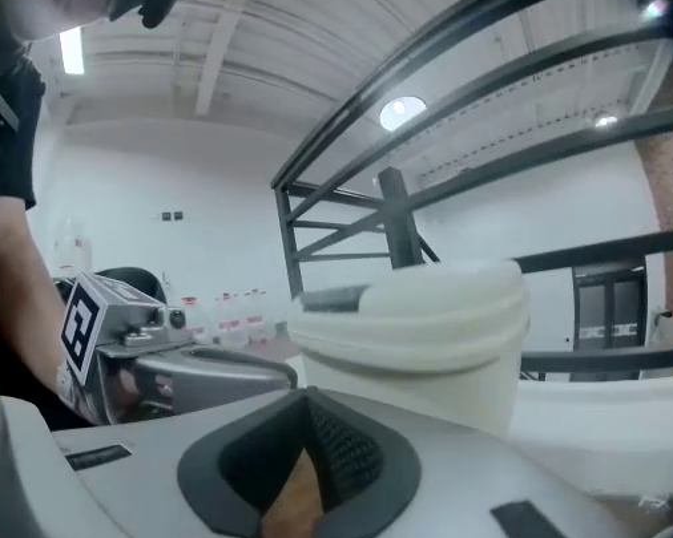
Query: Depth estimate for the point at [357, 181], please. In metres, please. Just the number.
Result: 3.845
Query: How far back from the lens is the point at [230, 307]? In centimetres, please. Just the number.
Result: 195.8
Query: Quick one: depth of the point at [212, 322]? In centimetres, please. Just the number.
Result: 181.0
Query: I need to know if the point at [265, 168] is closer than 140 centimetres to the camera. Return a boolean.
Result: false
